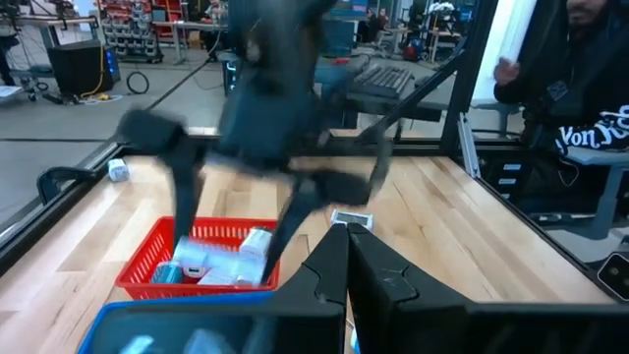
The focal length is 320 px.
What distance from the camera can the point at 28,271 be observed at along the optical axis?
1.215 feet

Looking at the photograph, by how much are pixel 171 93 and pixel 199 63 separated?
1.187 metres

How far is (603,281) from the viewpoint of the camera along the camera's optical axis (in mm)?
393

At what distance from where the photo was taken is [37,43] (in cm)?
346.2

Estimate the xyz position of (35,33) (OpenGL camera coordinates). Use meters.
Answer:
(-3.069, 1.590, -3.440)

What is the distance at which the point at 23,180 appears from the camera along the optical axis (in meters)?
2.054

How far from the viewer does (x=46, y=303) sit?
333mm

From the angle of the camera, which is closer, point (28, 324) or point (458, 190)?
point (28, 324)

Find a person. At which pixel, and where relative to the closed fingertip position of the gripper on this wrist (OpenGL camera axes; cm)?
(573, 76), offset (56.5, 25.1, -59.7)

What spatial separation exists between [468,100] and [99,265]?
0.723m

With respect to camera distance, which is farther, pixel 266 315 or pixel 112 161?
pixel 112 161

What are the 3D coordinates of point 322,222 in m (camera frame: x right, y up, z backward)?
(0.009, -0.066, -0.492)

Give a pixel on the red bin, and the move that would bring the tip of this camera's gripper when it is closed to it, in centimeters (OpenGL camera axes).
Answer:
(148, 265), offset (-19.3, -7.5, -23.4)

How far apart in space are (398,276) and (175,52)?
521.2 centimetres

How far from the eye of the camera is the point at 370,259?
77 millimetres

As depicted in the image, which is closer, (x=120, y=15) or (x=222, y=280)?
(x=222, y=280)

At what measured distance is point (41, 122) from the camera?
2.902 m

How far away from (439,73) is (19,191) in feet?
8.100

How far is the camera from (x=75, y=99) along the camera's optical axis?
3.415 meters
